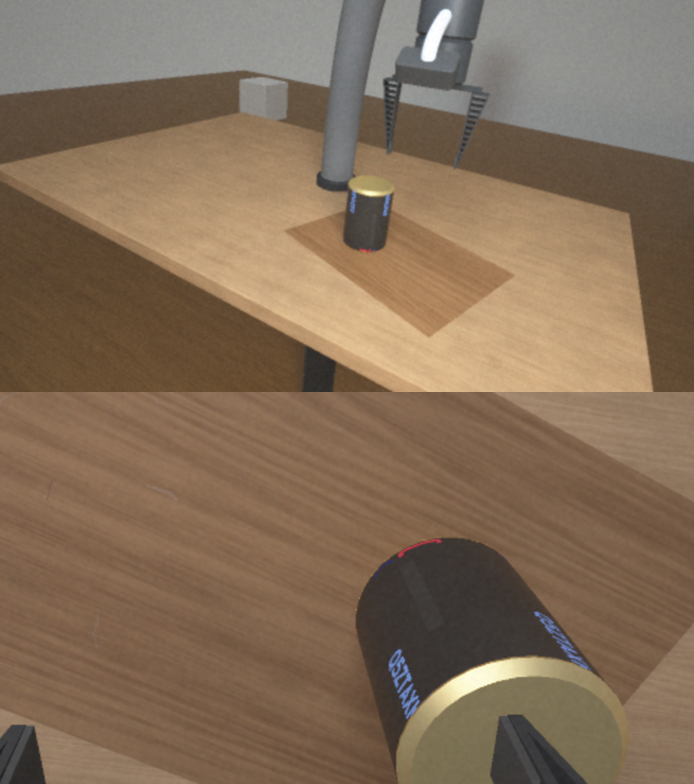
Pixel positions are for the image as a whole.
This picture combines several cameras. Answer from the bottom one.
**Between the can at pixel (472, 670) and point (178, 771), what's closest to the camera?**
The can at pixel (472, 670)

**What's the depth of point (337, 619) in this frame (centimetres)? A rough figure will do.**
34 cm

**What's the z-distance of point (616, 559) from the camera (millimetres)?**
342 mm

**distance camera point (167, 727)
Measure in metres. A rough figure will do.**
0.35 m

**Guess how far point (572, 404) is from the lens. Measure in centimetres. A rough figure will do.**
31 cm

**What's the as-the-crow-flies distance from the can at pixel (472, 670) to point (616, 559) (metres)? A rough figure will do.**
0.14 m

